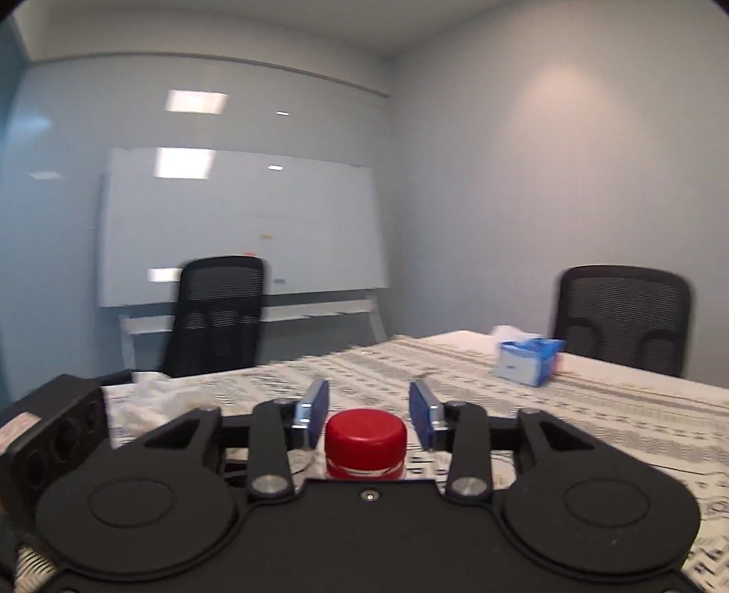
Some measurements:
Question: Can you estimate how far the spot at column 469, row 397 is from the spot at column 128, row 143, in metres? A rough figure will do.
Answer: 2.16 metres.

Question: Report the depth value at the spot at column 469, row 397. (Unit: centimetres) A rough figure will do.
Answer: 58 centimetres.

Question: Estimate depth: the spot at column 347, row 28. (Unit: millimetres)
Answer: 2022 millimetres.

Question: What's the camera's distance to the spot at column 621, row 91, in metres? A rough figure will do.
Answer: 1.08 metres.

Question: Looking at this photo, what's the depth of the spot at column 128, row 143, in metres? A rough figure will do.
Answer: 1.48 metres.

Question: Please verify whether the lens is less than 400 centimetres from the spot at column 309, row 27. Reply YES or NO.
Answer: YES.

